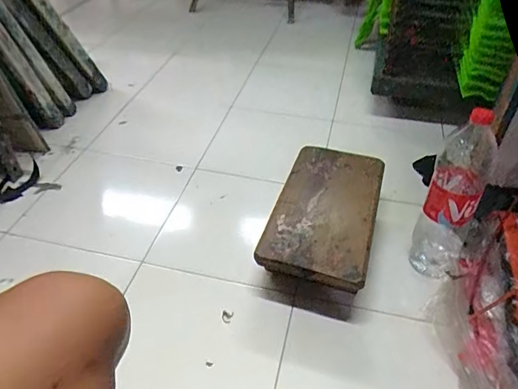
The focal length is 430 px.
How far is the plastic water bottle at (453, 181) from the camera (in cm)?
72.5
